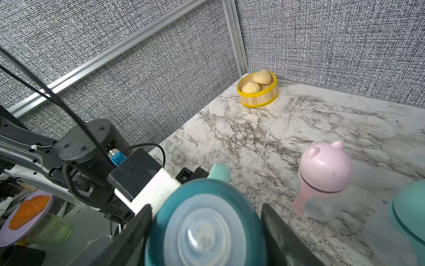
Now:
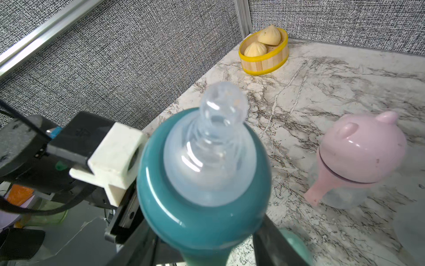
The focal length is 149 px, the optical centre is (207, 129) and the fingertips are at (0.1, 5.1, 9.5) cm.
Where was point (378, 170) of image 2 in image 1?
[335, 181]
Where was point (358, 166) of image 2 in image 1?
[322, 178]
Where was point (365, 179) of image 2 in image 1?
[329, 189]
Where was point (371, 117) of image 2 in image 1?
[329, 143]
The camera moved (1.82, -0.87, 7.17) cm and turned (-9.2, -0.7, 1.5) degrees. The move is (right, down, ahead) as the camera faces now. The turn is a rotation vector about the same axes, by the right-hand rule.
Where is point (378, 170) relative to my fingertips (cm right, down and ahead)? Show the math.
Same point in image 1: (335, 181)
Lens distortion: small
With the camera's turn undone = (335, 181) rotated by (9.2, 0.7, -1.5) degrees = (334, 153)
Disparity in x = 334 − 378 = -44 px
Pixels from centre = 334 − 207 = 127 px
Depth = (focal length × move right − pixels from centre × move ahead) ÷ disparity = (149 × 1.82 − 127 × 7.17) ÷ (-44) = (271.18 − 910.59) ÷ (-44) = -639.41 ÷ (-44) = 14.5 cm
Right of the camera ≈ 16.8 cm
Down from the camera ≈ 3.8 cm
Offset = (right, down, depth) − fingertips = (16.8, 3.8, 14.5) − (0.1, 5.1, 9.5) = (16.7, -1.3, 5.0) cm
Is that point where the fingertips would close? no
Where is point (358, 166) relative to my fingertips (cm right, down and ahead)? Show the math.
Same point in image 1: (322, 178)
Lens distortion: small
With the camera's turn undone = (322, 178) rotated by (9.2, 0.7, -1.5) degrees = (322, 150)
Disparity in x = 322 − 358 = -36 px
Pixels from centre = 322 − 207 = 115 px
Depth = (focal length × move right − pixels from centre × move ahead) ÷ disparity = (149 × 1.82 − 115 × 7.17) ÷ (-36) = (271.18 − 824.55) ÷ (-36) = -553.37 ÷ (-36) = 15.4 cm
Right of the camera ≈ 15.8 cm
Down from the camera ≈ 3.6 cm
Offset = (right, down, depth) − fingertips = (15.8, 3.6, 15.4) − (0.1, 5.1, 9.5) = (15.7, -1.5, 5.9) cm
Is that point where the fingertips would close? no
